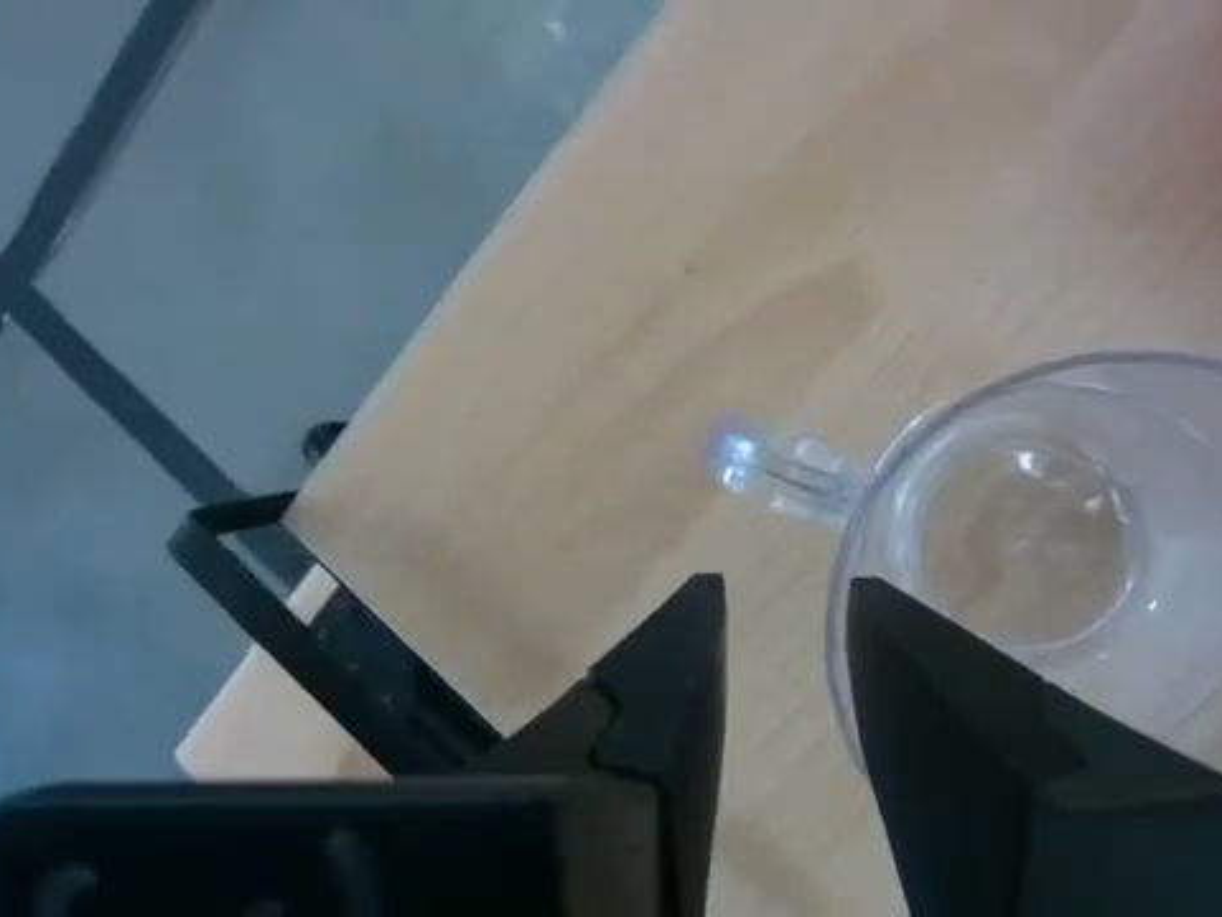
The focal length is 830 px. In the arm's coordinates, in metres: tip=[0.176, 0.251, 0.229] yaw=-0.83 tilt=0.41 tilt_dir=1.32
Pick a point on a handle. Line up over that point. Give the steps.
Handle: pixel (775, 467)
Where the gripper would land: (851, 535)
Gap right in the picture ≈ -0.021 m
Gap up in the picture ≈ 0.019 m
Picture right, in the arm's axes = (cos(yaw), sin(yaw)) = (cos(-0.83), sin(-0.83)) = (0.675, -0.738)
Picture up, in the arm's axes = (-sin(yaw), cos(yaw)) = (0.738, 0.675)
Move = gap right × picture right + gap up × picture up = -0.021 × (0.675, -0.738) + 0.019 × (0.738, 0.675) = (0.000, 0.028) m
Target = tip + move = (0.176, 0.251) + (0.000, 0.028) = (0.176, 0.279) m
Distance to move = √(0.000² + 0.028²) = 0.028 m
Lined up already (within 0.02 m)? 0.028 ≥ 0.02, so no
